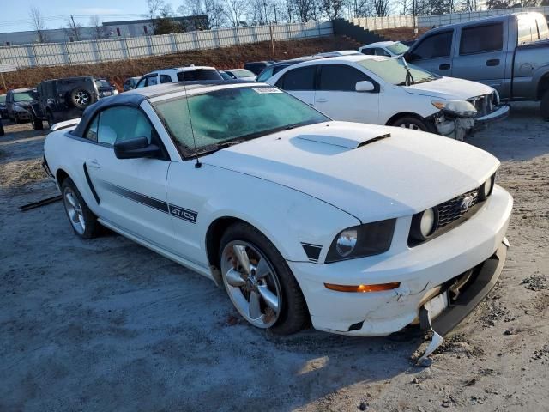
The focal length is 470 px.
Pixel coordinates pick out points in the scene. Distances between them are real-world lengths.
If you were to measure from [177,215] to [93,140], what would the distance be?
179 cm

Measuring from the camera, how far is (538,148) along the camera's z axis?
22.5 feet

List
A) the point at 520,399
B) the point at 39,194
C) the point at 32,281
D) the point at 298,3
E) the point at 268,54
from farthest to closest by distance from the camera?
the point at 298,3 > the point at 268,54 > the point at 39,194 > the point at 32,281 > the point at 520,399

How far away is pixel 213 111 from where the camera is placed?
12.4 feet

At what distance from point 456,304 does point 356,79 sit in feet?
17.0

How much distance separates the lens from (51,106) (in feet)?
48.1

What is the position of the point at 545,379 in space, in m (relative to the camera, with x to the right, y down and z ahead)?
(1.37, 0.88, 2.35)

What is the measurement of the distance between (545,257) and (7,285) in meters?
4.58

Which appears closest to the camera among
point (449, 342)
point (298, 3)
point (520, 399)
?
point (520, 399)

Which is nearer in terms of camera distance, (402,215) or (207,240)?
(402,215)

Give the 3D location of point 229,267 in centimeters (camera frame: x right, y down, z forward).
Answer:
(-30, 41, 314)

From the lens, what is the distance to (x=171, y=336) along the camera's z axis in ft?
10.3

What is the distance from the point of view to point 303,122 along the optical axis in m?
4.01

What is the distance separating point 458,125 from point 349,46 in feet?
130

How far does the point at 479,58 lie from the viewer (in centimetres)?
898

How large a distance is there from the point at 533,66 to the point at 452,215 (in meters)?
7.10

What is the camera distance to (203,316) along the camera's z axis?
337 centimetres

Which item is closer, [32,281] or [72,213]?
[32,281]

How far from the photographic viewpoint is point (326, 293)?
2.50 m

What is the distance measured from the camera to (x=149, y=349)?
3035 mm

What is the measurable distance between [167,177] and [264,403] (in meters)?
1.73

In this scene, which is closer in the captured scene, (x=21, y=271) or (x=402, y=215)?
(x=402, y=215)

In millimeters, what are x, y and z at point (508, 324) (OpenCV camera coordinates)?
(1414, 713, 2814)
